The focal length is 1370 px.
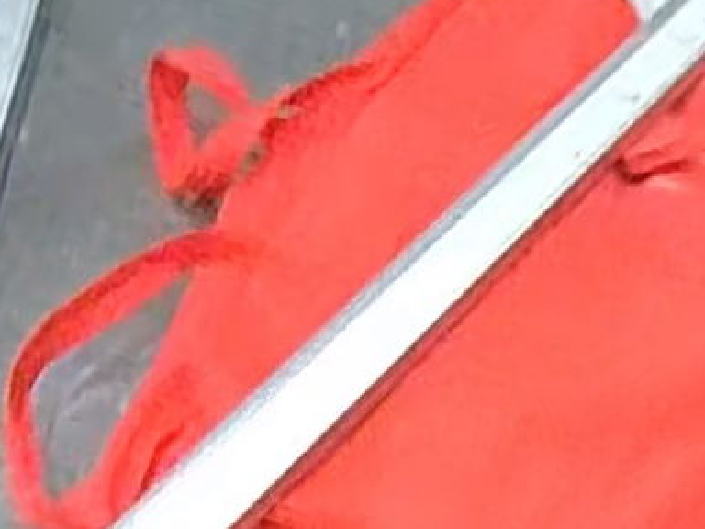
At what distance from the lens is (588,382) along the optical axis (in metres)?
0.58

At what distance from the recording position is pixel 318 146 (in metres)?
0.72

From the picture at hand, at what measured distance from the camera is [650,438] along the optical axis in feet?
1.88

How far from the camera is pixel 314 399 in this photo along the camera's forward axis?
613 millimetres

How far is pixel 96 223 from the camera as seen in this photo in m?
0.78

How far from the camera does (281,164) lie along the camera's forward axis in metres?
0.72

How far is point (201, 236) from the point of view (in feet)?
2.35

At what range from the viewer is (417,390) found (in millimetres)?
605

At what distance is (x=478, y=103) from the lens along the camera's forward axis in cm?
73.6

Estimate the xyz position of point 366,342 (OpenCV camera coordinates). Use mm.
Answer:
(7, 35, 627)

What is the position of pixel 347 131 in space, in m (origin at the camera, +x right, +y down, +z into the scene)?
(-0.001, -0.069, 0.723)

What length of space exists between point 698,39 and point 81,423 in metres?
0.37

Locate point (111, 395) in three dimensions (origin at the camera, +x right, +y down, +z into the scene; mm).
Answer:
(-116, 65, 713)
